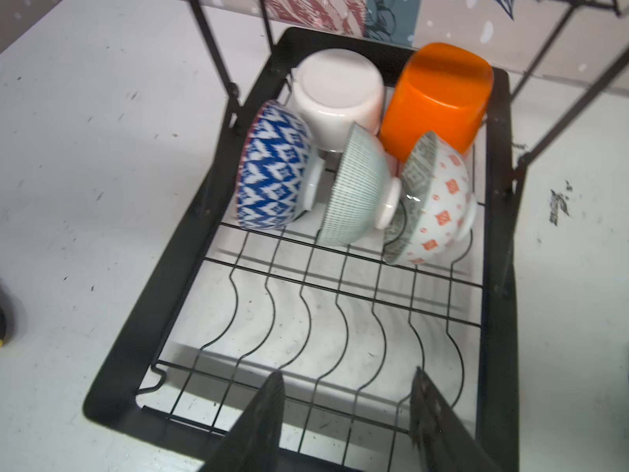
### Toward the white bowl at [337, 87]: must the orange plastic bowl at [445, 84] shift left or right in the frame?
left

### In the frame, are the gripper jaws left or right of the blue bowl at [277, 151]?
right

### As seen in this image, should the gripper go up or down to move away from the blue bowl at [277, 151]?
down

### Considering only vertical motion in the image, which direction moves the gripper away from the white bowl at [337, 87]?
down

### As seen in this image, should the gripper go down or up to get clear of the orange plastic bowl at [445, 84]?
down

